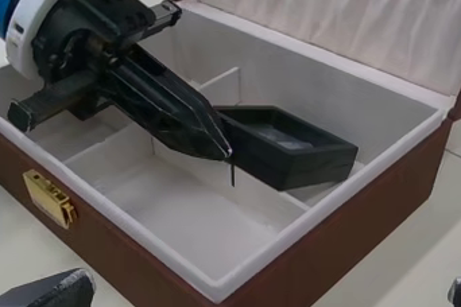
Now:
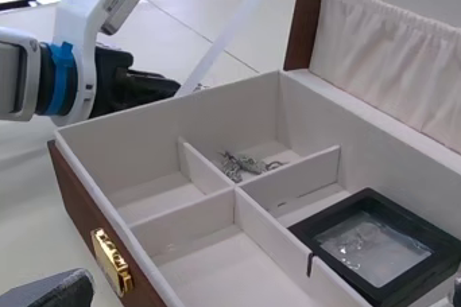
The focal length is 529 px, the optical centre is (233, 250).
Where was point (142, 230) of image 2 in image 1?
[73, 166]
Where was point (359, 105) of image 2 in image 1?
[250, 26]
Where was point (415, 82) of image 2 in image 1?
out of view
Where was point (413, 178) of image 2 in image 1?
[309, 85]
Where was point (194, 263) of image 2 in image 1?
[124, 193]
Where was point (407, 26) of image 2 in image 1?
out of view
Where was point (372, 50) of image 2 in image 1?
out of view
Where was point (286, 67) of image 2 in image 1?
out of view
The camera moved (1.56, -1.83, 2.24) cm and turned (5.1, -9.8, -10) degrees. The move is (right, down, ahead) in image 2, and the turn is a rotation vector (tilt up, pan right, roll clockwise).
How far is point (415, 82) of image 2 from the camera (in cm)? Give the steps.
In image 1: out of view, so can't triangulate
Depth by eye ≈ 29.8 cm
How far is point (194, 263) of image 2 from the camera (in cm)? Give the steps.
In image 1: (124, 193)
Lens distortion: small
Corrected for the turn = (124, 193) rotated by (-5.1, 9.8, 10) degrees = (223, 231)
Shift in y = 231 − 263 = -32 px
Pixels from centre = 231 − 250 = -19 px
Depth = (focal length × move down − pixels from centre × move ahead) / shift = (529 × (-1.83) − (-19) × 2.24) / (-32) = (-968.07 − (-42.56)) / (-32) = -925.51 / (-32) = 28.9 cm
